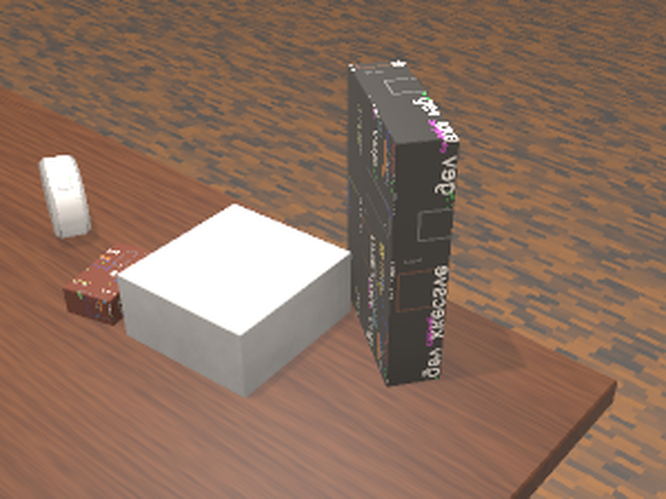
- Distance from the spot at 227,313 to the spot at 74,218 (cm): 27.2 cm
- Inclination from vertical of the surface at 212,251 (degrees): 90 degrees
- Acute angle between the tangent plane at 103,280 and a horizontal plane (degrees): 0 degrees
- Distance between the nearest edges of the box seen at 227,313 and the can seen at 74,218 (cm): 14.1 cm
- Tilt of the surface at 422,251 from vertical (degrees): 0 degrees
